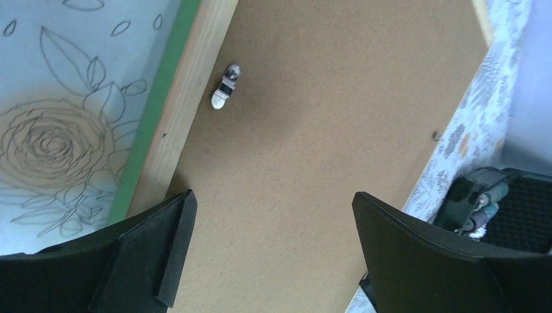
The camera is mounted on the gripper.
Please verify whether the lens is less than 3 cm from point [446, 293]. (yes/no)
no
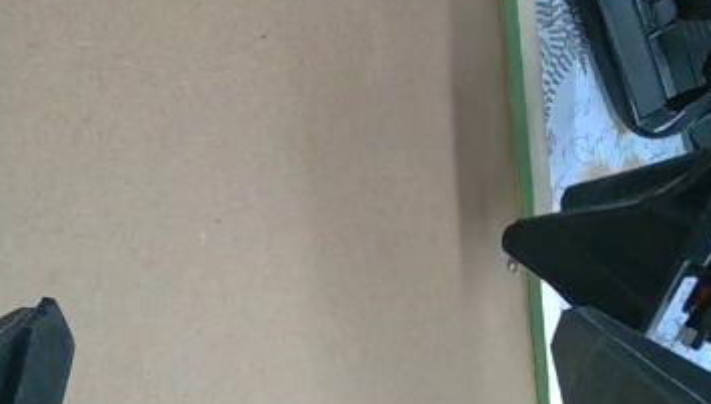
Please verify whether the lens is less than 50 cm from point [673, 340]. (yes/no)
yes
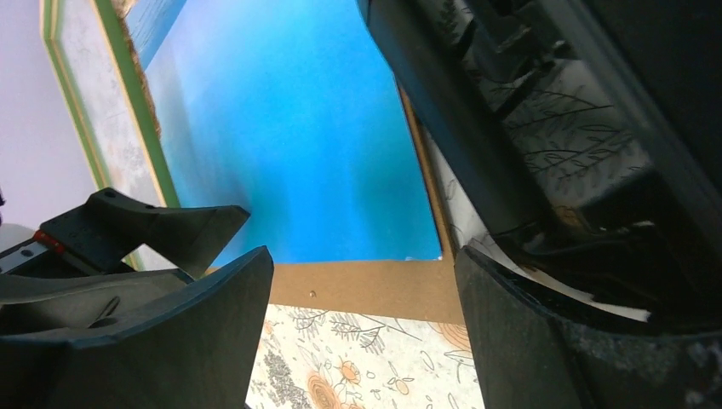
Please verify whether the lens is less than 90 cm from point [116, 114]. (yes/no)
yes
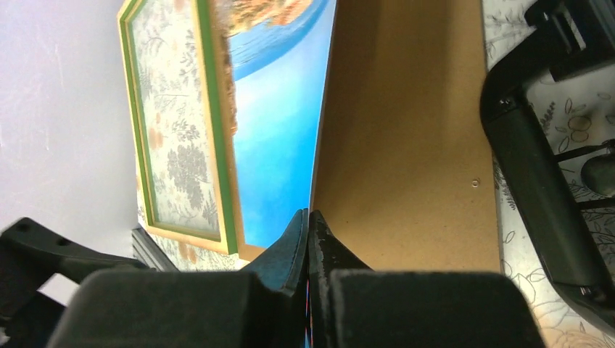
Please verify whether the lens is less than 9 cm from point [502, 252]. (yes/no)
no
